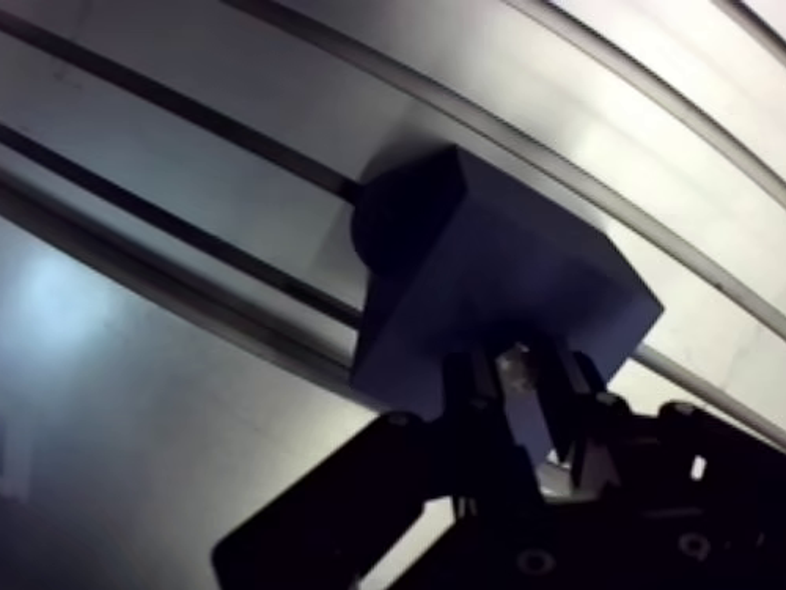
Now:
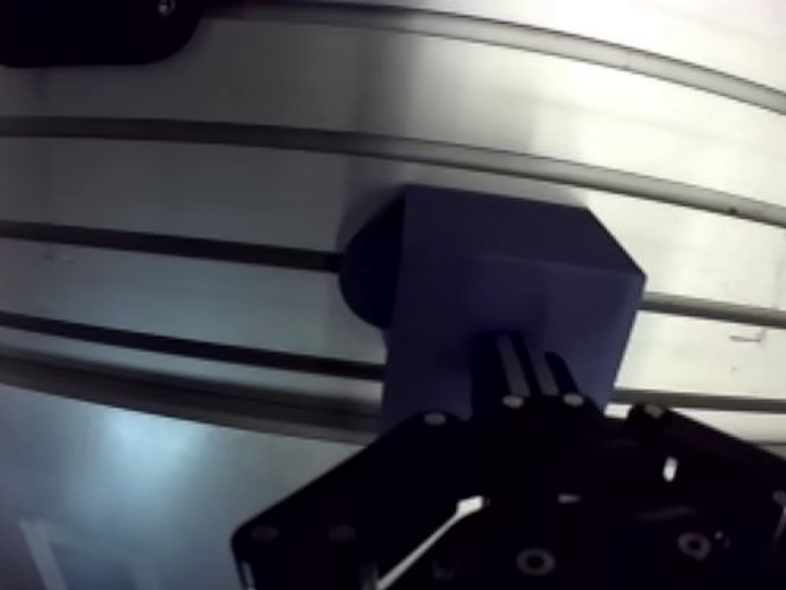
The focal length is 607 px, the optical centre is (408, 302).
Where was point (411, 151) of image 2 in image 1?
[459, 112]
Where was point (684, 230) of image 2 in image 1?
[673, 286]
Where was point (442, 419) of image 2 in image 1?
on the gripper
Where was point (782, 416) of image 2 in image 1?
hidden
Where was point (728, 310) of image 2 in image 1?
[679, 374]
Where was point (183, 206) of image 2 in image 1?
[220, 76]
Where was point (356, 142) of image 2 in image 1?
[415, 83]
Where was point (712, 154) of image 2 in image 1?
[724, 229]
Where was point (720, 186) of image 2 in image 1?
[720, 260]
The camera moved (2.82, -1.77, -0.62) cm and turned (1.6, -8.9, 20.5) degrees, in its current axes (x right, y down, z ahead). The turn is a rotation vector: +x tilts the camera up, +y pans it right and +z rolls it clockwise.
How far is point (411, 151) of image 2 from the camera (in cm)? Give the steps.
In image 1: (459, 112)
Lens distortion: small
With the camera's turn undone = (459, 112) rotated by (-1.6, 8.9, -20.5) degrees = (485, 105)
Shift in x = 485 - 411 = 74 px
Pixels from centre = 485 - 408 = 77 px
Depth = (focal length * move right - pixels from centre * move ahead) / shift = (607 * 2.82 - 77 * (-0.62)) / 74 = (1711.74 - (-47.74)) / 74 = 1759.48 / 74 = 23.8 cm
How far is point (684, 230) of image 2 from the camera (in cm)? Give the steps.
In image 1: (673, 286)
Lens distortion: too large to triangulate
Estimated depth: about 23.5 cm
